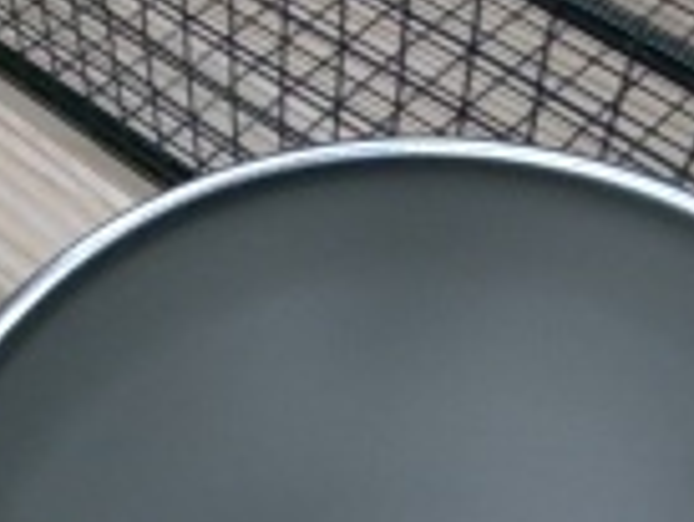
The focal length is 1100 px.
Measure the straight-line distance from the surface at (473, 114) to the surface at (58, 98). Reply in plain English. Straight-line distance, the surface at (473, 114) to the surface at (58, 98): 106 mm.
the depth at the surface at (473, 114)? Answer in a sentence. Seen from the camera, the surface at (473, 114) lies at a depth of 293 mm.
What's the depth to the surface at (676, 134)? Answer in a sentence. The surface at (676, 134) has a depth from the camera of 293 mm.
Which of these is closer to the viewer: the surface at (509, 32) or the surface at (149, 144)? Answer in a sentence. Looking at the surface at (509, 32) and the surface at (149, 144), the camera sits closer to the surface at (149, 144).
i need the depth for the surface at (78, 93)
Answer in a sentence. The depth at the surface at (78, 93) is 285 mm.
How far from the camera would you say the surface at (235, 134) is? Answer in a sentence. In this image, the depth of the surface at (235, 134) is roughly 285 mm.
